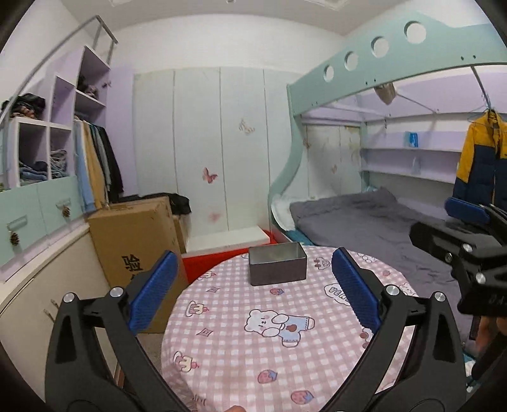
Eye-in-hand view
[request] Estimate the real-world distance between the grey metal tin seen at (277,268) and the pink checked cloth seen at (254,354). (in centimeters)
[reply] 22.2 centimeters.
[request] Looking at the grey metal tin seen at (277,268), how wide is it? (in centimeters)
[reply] 14.0 centimeters.
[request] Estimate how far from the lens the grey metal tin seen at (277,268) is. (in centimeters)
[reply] 44.2 centimeters.
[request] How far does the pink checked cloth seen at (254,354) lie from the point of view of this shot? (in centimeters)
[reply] 24.7 centimeters.
